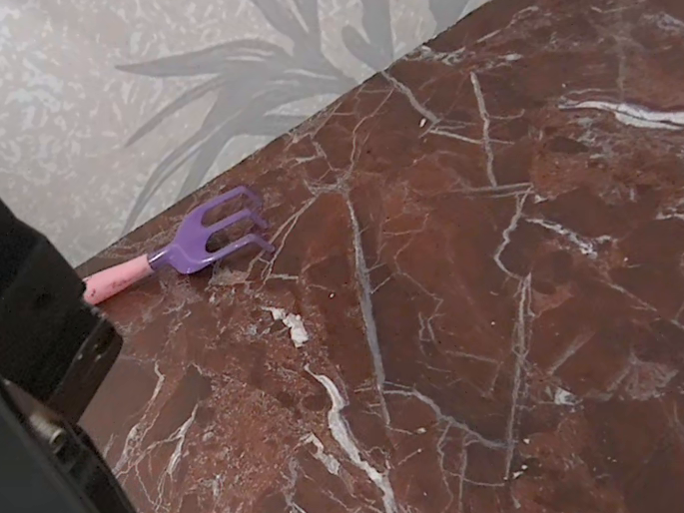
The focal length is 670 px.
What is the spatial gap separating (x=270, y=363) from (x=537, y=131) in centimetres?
26.4

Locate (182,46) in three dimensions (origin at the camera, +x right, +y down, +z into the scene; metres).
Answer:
(-0.158, -0.185, 0.661)

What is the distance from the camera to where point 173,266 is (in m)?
0.592

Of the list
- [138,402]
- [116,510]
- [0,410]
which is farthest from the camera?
[138,402]

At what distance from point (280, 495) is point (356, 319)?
0.136 metres

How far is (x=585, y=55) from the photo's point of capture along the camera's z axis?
61.7 centimetres

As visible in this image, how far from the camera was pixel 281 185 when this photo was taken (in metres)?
0.629

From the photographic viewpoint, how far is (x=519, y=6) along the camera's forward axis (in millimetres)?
693

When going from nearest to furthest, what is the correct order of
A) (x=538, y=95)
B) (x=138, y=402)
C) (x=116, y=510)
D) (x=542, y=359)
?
(x=116, y=510), (x=542, y=359), (x=138, y=402), (x=538, y=95)

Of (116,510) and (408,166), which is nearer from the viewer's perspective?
(116,510)

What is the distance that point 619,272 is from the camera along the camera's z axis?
46.4 centimetres

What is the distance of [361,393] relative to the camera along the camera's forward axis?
453mm

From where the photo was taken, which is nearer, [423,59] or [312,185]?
[312,185]

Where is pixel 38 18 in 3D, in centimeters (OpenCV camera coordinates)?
(-27.1, -19.7, 58.8)

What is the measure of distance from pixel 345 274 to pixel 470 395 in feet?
0.460

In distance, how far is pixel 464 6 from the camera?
0.783m

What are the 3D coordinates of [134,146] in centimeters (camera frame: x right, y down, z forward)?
(-21.6, -10.5, 68.5)

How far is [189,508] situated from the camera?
0.424m

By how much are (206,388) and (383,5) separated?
43.0 cm

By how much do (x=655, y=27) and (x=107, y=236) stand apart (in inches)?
20.42

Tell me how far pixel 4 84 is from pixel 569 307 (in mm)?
502

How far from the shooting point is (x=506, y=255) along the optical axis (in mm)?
499

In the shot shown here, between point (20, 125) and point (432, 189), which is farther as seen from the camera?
point (20, 125)
